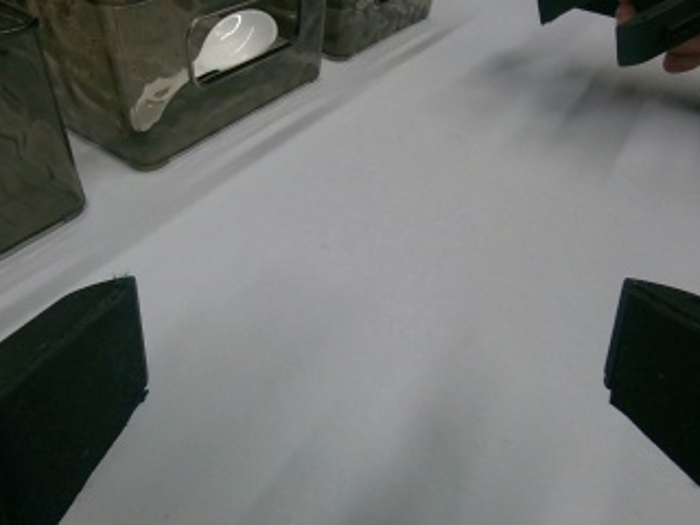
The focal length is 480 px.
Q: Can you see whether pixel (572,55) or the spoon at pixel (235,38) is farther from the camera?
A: Pixel (572,55).
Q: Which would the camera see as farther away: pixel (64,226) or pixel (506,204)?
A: Pixel (506,204).
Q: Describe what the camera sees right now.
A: A mostly empty white surface fills the view, with two dark gripper jaws at the left and right edges. Smoky translucent bins line the upper left, and one of them has a white spoon in it. At the top right, fingers are visible next to some dark pieces.
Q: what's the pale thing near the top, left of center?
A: It's a white spoon.
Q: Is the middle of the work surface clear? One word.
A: Yes
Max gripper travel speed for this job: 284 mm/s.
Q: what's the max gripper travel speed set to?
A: The max gripper travel speed is 284 mm/s.
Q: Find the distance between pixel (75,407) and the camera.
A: 2.6 inches.
